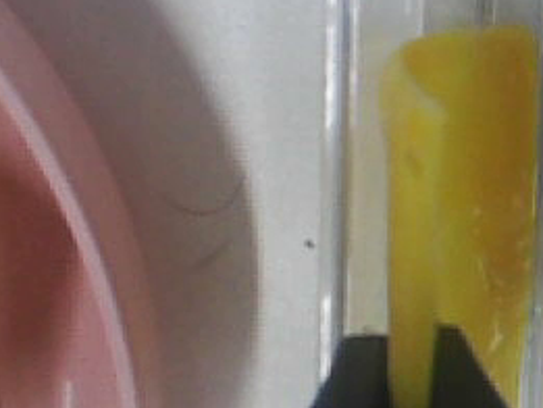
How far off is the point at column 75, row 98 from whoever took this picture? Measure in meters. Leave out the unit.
0.184

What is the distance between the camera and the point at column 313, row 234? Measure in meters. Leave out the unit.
0.185

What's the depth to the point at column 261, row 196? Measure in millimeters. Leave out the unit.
185

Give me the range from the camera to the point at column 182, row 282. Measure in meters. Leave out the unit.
0.193

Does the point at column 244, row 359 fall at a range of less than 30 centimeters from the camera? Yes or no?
yes

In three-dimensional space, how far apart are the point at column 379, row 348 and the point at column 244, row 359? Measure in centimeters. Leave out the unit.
8.7

